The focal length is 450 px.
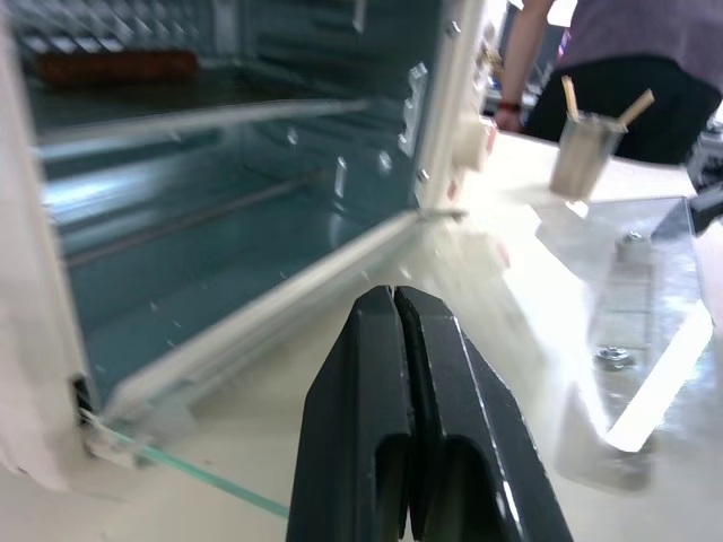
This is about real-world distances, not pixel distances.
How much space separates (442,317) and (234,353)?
0.459 feet

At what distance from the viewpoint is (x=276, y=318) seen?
216 mm

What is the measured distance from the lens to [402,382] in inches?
2.54

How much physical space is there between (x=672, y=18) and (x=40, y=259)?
116.4cm

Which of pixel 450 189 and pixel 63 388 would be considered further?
pixel 450 189

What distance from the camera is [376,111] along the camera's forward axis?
0.35m

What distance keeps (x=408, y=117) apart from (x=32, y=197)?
0.27 meters

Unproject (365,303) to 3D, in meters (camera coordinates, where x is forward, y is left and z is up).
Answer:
(0.083, -0.001, -0.006)

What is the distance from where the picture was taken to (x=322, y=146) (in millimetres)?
388

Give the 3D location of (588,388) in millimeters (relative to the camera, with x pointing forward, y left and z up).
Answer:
(250, -129, -66)

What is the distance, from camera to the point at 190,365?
0.17 m

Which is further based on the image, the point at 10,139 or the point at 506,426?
the point at 10,139

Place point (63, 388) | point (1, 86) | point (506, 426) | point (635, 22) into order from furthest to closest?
point (635, 22), point (63, 388), point (1, 86), point (506, 426)

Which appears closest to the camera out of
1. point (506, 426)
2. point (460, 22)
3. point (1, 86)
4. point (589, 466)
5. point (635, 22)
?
point (506, 426)

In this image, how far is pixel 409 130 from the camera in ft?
1.11

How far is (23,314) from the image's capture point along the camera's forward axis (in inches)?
4.80

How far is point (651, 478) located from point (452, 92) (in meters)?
0.26

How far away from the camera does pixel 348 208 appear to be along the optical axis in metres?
0.39

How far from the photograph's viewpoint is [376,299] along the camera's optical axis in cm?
8.4

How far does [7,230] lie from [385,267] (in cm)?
24.4

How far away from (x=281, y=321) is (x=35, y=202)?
12.6 cm

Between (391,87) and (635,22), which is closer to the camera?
(391,87)

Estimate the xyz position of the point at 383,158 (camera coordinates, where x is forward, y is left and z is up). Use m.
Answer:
(0.360, -0.018, 0.093)
